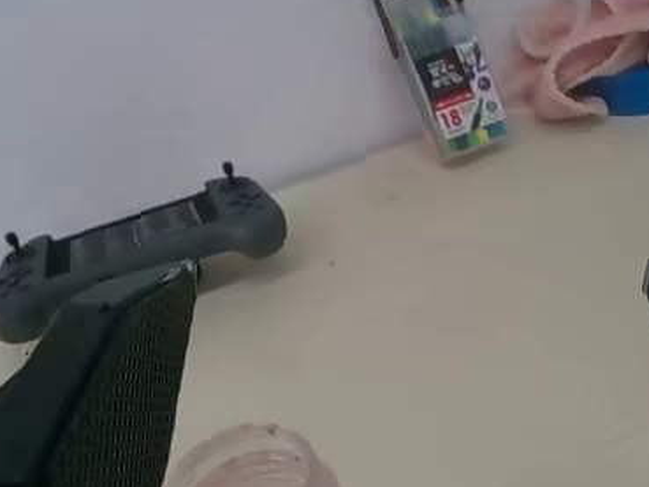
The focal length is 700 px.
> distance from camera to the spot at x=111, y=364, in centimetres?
It's about 7.4 centimetres away.
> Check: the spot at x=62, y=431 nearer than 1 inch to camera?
No
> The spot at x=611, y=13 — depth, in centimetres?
59.7 centimetres or so.
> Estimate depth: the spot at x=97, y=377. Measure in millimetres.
It's about 71 millimetres away.
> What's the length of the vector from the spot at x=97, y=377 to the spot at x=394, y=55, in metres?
Close to 0.574 metres.
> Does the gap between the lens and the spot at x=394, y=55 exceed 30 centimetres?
Yes
